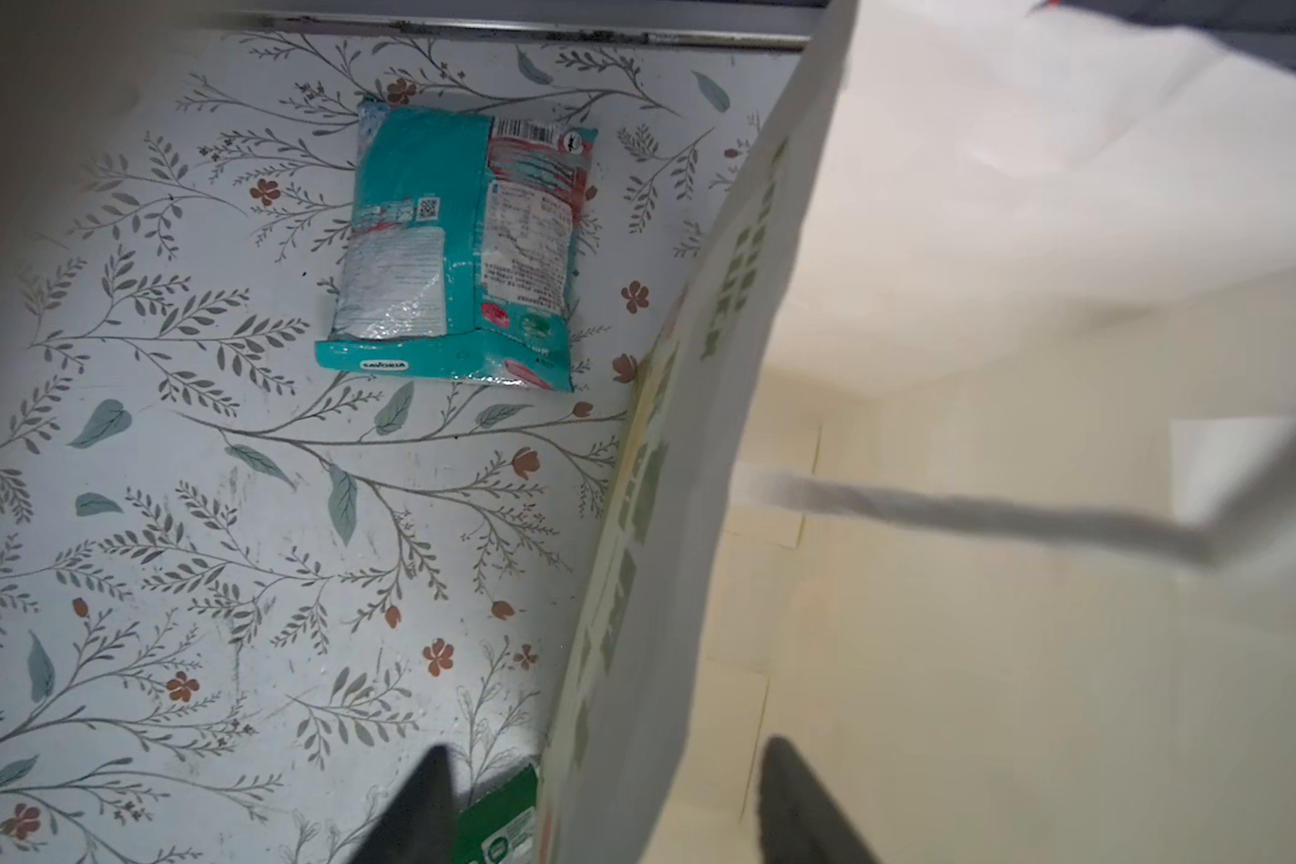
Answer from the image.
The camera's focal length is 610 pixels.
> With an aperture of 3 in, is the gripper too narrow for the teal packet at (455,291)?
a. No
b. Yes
b
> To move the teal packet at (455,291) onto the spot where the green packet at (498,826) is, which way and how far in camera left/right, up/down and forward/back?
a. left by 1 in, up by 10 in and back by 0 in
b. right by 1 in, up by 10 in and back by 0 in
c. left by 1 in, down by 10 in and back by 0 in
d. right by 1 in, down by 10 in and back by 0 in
d
